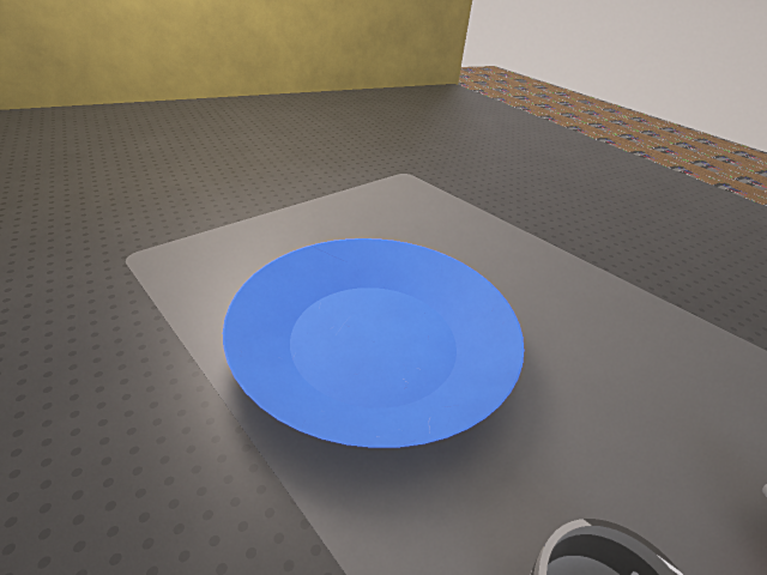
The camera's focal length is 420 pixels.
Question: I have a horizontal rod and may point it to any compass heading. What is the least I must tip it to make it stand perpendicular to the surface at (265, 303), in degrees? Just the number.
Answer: 60

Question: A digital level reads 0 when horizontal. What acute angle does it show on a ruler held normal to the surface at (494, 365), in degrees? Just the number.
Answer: 60

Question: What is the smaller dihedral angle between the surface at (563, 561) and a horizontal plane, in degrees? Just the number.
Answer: 76

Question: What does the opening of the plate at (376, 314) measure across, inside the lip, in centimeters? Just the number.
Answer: 22

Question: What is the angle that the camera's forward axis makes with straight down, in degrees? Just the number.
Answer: 52

